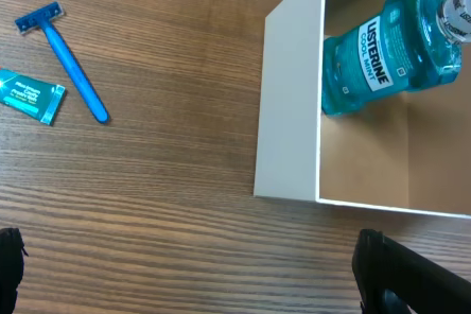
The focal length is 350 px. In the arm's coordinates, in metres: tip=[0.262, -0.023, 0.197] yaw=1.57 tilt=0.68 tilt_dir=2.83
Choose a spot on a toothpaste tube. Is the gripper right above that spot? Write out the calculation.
Toothpaste tube: at (23, 92)
Going straight down, the gripper lands at: (131, 206)
Error right in the image ≈ -0.091 m
Error up in the image ≈ 0.091 m
Image right, in the arm's axes = (cos(yaw), sin(yaw)) = (cos(1.57), sin(1.57)) = (0.001, 1.000)
Image up, in the arm's axes = (-sin(yaw), cos(yaw)) = (-1.000, 0.001)
Move = error right * image right + error up * image up = -0.091 * (0.001, 1.000) + 0.091 * (-1.000, 0.001) = (-0.091, -0.091) m
Goal = tip + move = (0.262, -0.023) + (-0.091, -0.091) = (0.171, -0.114) m
Length of the move = sqrt((-0.091)^2 + (-0.091)^2) = 0.129 m
Lined up (within 0.02 m)? 0.129 >= 0.02, so no
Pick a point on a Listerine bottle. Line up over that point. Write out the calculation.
Listerine bottle: at (396, 55)
Going straight down, the gripper lands at: (131, 206)
Error right in the image ≈ 0.178 m
Error up in the image ≈ 0.111 m
Image right, in the arm's axes = (cos(yaw), sin(yaw)) = (cos(1.57), sin(1.57)) = (0.001, 1.000)
Image up, in the arm's axes = (-sin(yaw), cos(yaw)) = (-1.000, 0.001)
Move = error right * image right + error up * image up = 0.178 * (0.001, 1.000) + 0.111 * (-1.000, 0.001) = (-0.111, 0.178) m
Goal = tip + move = (0.262, -0.023) + (-0.111, 0.178) = (0.151, 0.155) m
Length of the move = sqrt((-0.111)^2 + 0.178^2) = 0.210 m
Already lined up (within 0.02 m)? 0.210 >= 0.02, so no
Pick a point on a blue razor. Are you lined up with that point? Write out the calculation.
Blue razor: at (37, 20)
Going straight down, the gripper lands at: (131, 206)
Error right in the image ≈ -0.086 m
Error up in the image ≈ 0.156 m
Image right, in the arm's axes = (cos(yaw), sin(yaw)) = (cos(1.57), sin(1.57)) = (0.001, 1.000)
Image up, in the arm's axes = (-sin(yaw), cos(yaw)) = (-1.000, 0.001)
Move = error right * image right + error up * image up = -0.086 * (0.001, 1.000) + 0.156 * (-1.000, 0.001) = (-0.156, -0.086) m
Goal = tip + move = (0.262, -0.023) + (-0.156, -0.086) = (0.106, -0.109) m
Length of the move = sqrt((-0.156)^2 + (-0.086)^2) = 0.178 m
Lined up (within 0.02 m)? 0.178 >= 0.02, so no
